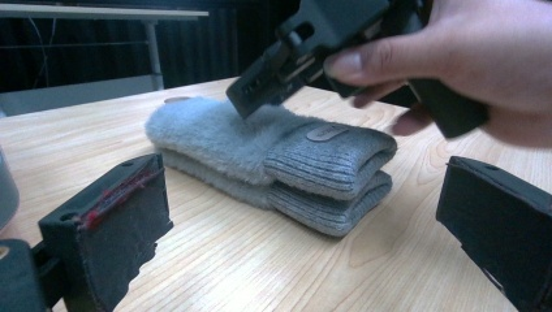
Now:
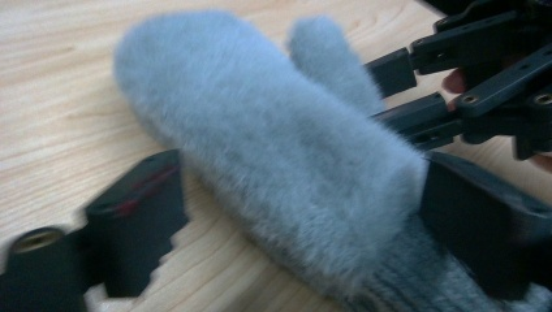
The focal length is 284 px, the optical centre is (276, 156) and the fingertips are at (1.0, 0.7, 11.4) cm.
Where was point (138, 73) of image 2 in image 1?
[156, 125]
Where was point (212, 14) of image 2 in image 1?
[192, 99]
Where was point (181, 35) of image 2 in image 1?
[175, 107]
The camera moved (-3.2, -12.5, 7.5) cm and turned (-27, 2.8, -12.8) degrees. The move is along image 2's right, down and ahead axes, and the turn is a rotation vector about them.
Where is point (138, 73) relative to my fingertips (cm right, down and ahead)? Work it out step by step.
In image 1: (156, 125)
Lens distortion: small
With the camera's turn undone = (156, 125) rotated by (27, -2.8, 12.8) degrees = (140, -69)
Disparity in y = -69 - 73 = -142 px
Pixels from centre = -69 - 156 = -225 px
Depth = (focal length · move down - pixels from centre · move ahead) / disparity = (284 · (-12.5) - (-225) · 7.5) / (-142) = (-3550 - (-1687.5)) / (-142) = -1862.5 / (-142) = 13.1 cm
Right of the camera = (x - centre x) · depth / focal length = (138 - 276) · 13.1 / 284 = -6.4 cm
Down from the camera = (y - centre y) · depth / focal length = (73 - 156) · 13.1 / 284 = -3.8 cm
Offset = (right, down, depth) - fingertips = (-6.4, -3.8, 13.1) - (1.0, 0.7, 11.4) = (-7.4, -4.5, 1.7) cm
Is that point where the fingertips would close? no
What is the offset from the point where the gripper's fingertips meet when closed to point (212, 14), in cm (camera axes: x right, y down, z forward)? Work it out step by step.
In image 1: (192, 99)
Lens distortion: small
With the camera's turn undone = (192, 99) rotated by (27, -2.8, 12.8) degrees = (188, -97)
Disparity in y = -97 - 14 = -111 px
Pixels from centre = -97 - 156 = -253 px
Depth = (focal length · move down - pixels from centre · move ahead) / disparity = (284 · (-12.5) - (-253) · 7.5) / (-111) = (-3550 - (-1897.5)) / (-111) = -1652.5 / (-111) = 14.9 cm
Right of the camera = (x - centre x) · depth / focal length = (212 - 276) · 14.9 / 284 = -3.4 cm
Down from the camera = (y - centre y) · depth / focal length = (14 - 156) · 14.9 / 284 = -7.5 cm
Offset = (right, down, depth) - fingertips = (-3.4, -7.5, 14.9) - (1.0, 0.7, 11.4) = (-4.4, -8.2, 3.5) cm
Is that point where the fingertips would close? no
